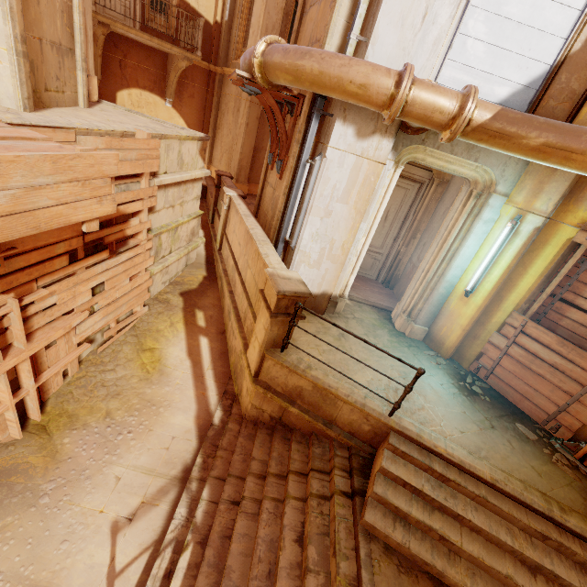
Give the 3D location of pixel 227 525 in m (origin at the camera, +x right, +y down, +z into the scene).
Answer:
(-0.93, 3.27, 4.14)

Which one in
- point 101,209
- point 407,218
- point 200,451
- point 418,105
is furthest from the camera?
point 407,218

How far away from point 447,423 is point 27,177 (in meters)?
5.81

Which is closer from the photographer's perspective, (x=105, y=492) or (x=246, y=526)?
(x=246, y=526)

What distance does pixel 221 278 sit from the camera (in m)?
8.91

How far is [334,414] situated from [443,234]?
4.08 meters

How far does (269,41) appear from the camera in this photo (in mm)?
4672

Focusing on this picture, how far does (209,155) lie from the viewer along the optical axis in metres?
14.8

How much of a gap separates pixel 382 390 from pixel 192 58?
13307 millimetres

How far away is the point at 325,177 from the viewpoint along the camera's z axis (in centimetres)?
507

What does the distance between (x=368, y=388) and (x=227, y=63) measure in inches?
593

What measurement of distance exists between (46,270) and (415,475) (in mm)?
5944

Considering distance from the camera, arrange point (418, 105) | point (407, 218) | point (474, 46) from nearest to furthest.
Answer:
point (418, 105), point (474, 46), point (407, 218)

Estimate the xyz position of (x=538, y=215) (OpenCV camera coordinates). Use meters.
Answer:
(4.02, -1.28, 4.81)

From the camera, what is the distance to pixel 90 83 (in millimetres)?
7344

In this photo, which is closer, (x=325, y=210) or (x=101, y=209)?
(x=101, y=209)

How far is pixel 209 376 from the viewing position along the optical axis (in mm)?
6781

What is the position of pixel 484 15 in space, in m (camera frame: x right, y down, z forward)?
(2.68, -3.90, 4.11)

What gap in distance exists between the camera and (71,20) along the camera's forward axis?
17.7 ft

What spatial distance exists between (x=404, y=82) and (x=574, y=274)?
163 inches

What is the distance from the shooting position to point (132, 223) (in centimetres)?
580

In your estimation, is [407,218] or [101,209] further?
[407,218]

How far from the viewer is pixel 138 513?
14.4 feet
